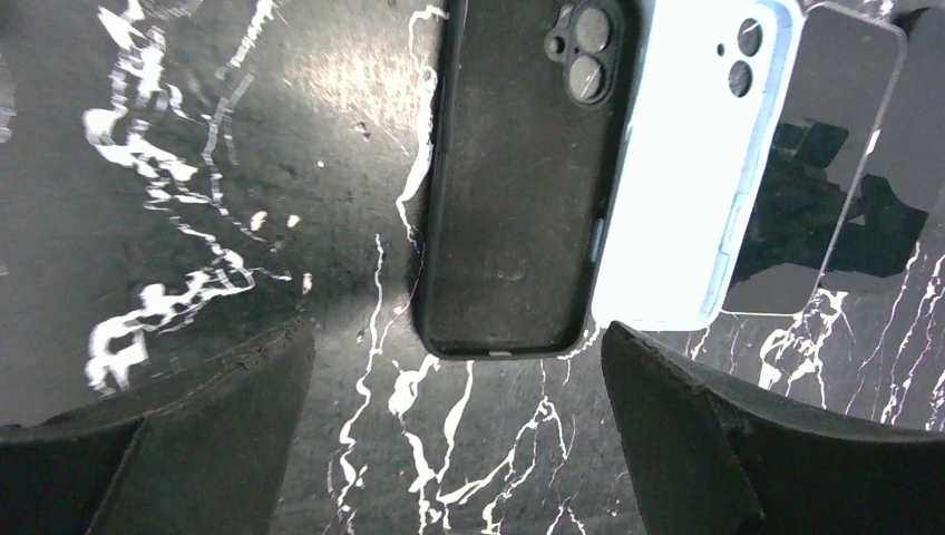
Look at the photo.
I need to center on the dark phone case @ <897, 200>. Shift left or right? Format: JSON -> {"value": "right"}
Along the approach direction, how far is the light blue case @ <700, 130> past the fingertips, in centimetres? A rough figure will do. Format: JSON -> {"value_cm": 10}
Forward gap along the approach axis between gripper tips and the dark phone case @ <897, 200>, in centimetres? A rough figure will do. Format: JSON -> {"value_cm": 12}
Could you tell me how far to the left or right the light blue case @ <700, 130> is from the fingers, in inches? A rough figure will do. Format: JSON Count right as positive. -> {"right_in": 4}
